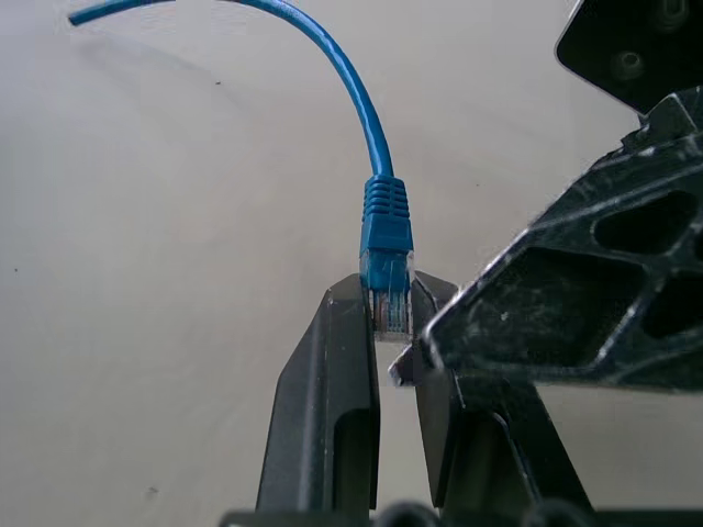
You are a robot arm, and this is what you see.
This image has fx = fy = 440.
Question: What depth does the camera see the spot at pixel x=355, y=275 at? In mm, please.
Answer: Around 94 mm.

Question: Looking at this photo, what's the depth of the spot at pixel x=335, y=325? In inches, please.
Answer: Around 3.0 in.

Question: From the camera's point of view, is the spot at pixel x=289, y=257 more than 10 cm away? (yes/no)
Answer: Yes.

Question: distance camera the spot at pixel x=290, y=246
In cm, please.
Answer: Around 16.0 cm.

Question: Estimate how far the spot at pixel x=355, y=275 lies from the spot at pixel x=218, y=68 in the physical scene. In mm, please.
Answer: Around 159 mm.

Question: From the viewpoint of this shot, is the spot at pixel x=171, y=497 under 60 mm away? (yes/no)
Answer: No.

